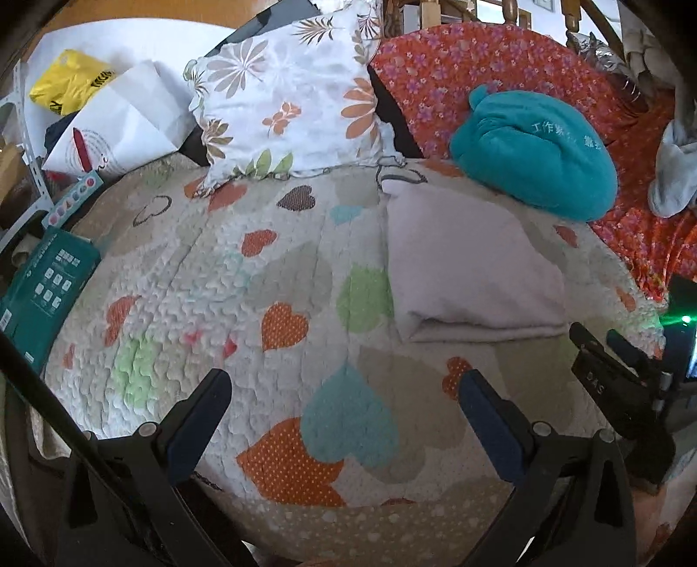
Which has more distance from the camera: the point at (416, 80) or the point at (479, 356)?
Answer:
point at (416, 80)
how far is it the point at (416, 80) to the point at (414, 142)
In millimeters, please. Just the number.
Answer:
156
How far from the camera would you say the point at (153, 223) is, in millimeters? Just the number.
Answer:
433
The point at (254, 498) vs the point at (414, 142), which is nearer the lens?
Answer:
point at (254, 498)
